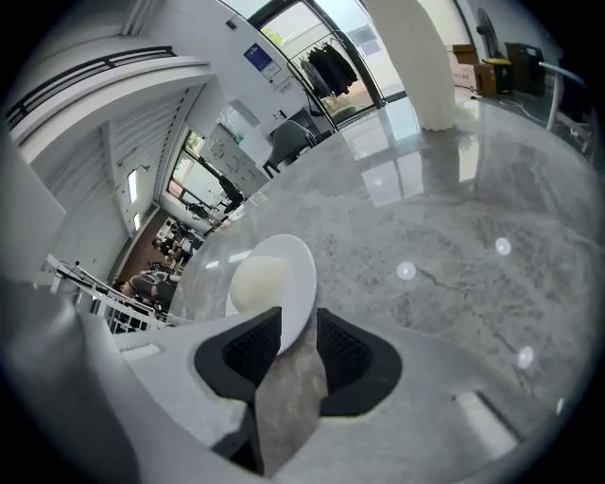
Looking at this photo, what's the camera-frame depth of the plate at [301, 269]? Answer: Its depth is about 6.0 inches.
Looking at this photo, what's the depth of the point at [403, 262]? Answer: Its depth is about 3.8 inches.
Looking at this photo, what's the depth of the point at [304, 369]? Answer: Its depth is about 3.8 inches.
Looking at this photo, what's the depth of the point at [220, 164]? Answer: Its depth is about 105.9 inches.
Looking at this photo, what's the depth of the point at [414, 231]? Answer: Its depth is about 4.0 inches.
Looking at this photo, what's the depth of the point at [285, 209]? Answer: Its depth is about 10.3 inches.
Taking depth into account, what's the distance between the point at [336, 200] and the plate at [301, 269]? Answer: I get 4.0 inches.
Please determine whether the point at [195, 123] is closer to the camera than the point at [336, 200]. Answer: No.
